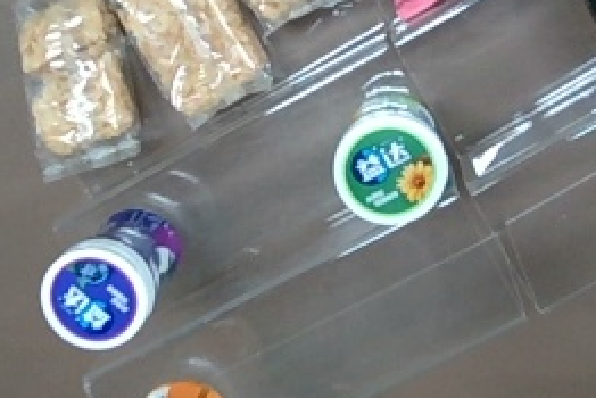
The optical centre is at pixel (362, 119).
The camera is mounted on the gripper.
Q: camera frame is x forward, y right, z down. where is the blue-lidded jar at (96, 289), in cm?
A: (44.2, -13.4, 8.6)
